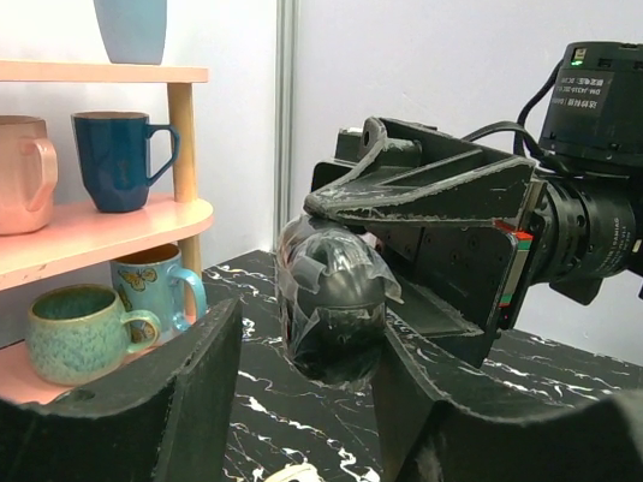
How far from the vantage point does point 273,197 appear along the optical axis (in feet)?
3.36

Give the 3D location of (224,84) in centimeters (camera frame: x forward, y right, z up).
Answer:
(83.3, -17.3, 27.7)

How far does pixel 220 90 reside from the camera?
0.83m

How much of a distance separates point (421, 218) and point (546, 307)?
2.378ft

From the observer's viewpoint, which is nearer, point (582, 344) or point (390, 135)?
point (390, 135)

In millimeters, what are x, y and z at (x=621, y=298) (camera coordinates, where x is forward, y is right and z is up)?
(714, 455, -88)

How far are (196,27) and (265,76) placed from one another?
18.1cm

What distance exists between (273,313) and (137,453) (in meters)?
0.69

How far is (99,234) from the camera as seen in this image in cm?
48.1

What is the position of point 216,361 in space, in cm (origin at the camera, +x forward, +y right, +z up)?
(11.1, -2.5, -2.9)

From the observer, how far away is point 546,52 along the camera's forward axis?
2.246 feet

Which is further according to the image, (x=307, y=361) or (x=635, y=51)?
(x=635, y=51)

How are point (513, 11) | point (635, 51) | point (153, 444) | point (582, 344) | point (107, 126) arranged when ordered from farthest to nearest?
1. point (582, 344)
2. point (513, 11)
3. point (107, 126)
4. point (635, 51)
5. point (153, 444)

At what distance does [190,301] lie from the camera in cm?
59.8

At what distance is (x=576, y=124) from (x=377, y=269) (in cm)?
16.9

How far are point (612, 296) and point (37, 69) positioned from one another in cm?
79.0

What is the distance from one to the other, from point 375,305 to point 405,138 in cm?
13.1

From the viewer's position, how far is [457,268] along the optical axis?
194 mm

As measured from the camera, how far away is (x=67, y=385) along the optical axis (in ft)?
1.60

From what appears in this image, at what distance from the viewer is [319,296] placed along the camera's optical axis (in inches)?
4.29

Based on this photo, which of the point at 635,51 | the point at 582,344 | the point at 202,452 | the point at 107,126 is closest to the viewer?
the point at 202,452

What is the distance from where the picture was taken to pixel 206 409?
0.328ft

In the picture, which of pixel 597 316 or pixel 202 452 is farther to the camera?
pixel 597 316
